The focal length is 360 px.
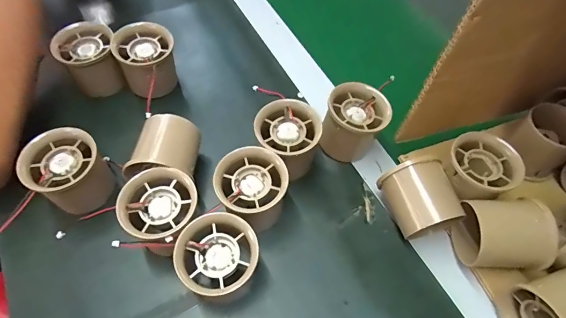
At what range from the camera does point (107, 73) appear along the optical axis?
361 mm

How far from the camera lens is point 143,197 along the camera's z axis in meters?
0.271

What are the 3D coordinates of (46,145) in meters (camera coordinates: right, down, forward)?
(-0.188, -0.011, 0.288)

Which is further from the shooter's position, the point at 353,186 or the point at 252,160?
the point at 353,186

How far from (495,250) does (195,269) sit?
22.0cm

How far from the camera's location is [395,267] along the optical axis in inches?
11.43

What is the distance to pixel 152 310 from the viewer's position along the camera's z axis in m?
0.272

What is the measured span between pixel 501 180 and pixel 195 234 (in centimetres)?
23.8

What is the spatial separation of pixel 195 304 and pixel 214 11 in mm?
337

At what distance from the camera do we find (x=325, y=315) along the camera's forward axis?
275mm

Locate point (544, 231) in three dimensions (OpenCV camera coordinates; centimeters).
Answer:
(18.8, 5.2, 26.1)

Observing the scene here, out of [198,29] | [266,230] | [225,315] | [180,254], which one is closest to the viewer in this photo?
[180,254]

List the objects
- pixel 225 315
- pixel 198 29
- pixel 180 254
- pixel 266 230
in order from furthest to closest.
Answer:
pixel 198 29 → pixel 266 230 → pixel 225 315 → pixel 180 254

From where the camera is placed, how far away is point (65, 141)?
292 mm

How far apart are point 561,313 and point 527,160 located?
0.147 meters

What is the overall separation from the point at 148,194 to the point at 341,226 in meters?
0.159

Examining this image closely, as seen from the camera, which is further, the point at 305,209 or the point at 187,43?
the point at 187,43

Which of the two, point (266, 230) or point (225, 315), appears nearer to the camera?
point (225, 315)

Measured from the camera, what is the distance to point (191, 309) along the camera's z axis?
272 millimetres

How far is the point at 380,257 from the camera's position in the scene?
0.296 meters

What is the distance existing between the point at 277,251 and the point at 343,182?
0.087 m

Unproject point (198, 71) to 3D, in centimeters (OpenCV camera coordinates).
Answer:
(-10.9, -11.3, 46.9)

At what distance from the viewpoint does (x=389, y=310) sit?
10.82 inches
